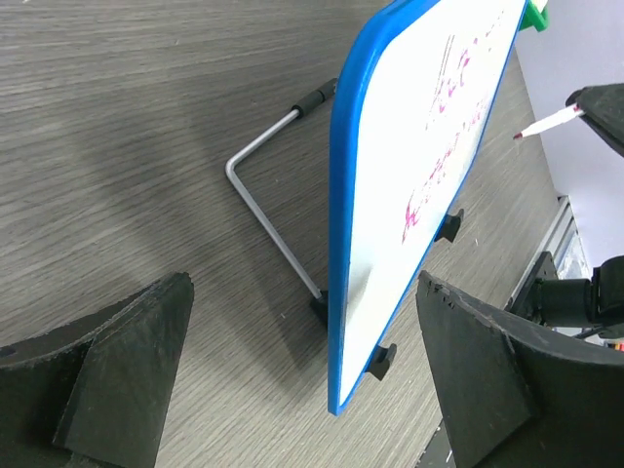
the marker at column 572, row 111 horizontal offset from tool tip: right: 0.20 m
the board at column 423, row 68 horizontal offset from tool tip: right: 0.04 m
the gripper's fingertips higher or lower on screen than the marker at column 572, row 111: lower
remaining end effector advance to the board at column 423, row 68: 0.03 m
